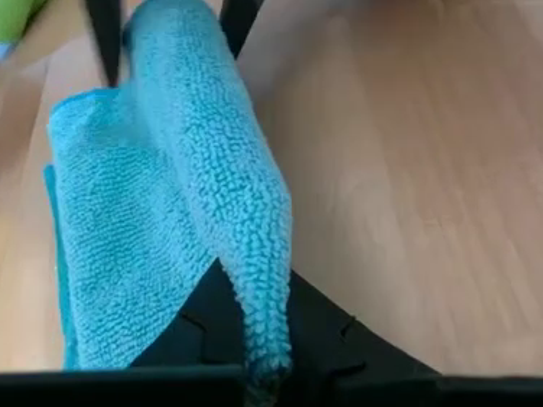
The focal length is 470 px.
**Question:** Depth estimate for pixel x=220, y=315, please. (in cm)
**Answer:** 7.4

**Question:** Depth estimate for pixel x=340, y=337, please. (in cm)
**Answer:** 6.9

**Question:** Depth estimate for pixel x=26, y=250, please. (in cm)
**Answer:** 21.3

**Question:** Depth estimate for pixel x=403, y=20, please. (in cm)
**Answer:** 16.2

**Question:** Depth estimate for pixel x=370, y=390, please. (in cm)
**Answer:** 5.1

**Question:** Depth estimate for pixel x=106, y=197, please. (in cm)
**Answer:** 15.2

